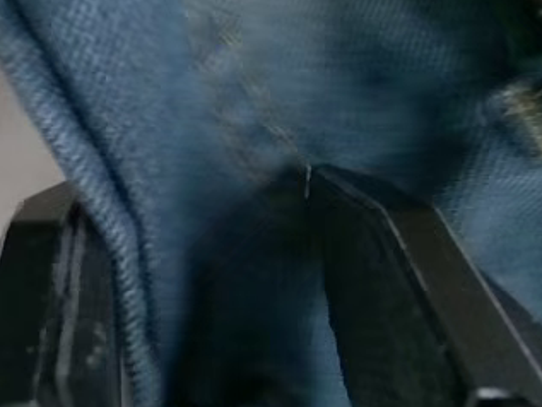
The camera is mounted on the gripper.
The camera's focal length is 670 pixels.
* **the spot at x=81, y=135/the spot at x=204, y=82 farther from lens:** the spot at x=204, y=82
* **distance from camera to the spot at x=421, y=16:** 10 centimetres
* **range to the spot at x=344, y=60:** 10 centimetres
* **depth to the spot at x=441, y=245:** 7 centimetres
